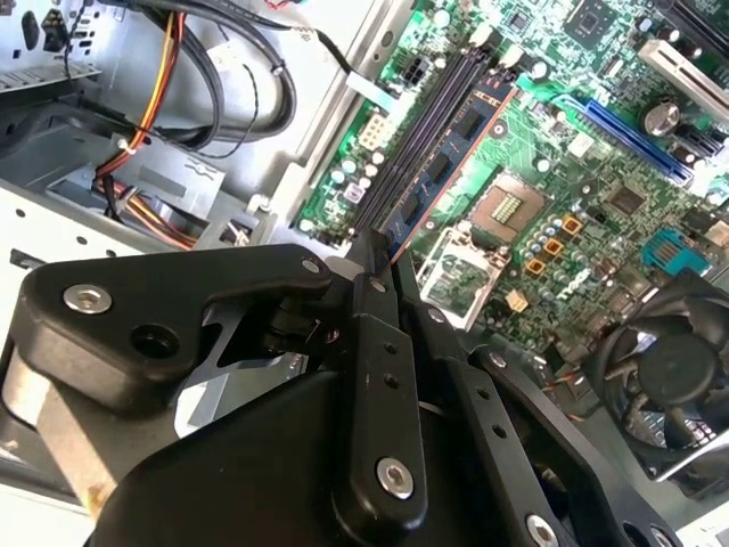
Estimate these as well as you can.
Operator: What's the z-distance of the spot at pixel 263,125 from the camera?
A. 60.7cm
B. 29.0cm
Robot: B. 29.0cm
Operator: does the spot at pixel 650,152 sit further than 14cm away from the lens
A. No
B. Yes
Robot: B. Yes
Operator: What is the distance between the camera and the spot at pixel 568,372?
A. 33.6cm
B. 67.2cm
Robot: A. 33.6cm
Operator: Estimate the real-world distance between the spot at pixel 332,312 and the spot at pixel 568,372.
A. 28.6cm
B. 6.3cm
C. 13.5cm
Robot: A. 28.6cm
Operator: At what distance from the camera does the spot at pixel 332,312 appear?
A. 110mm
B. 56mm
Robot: A. 110mm
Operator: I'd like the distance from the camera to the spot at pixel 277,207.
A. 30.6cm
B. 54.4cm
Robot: A. 30.6cm
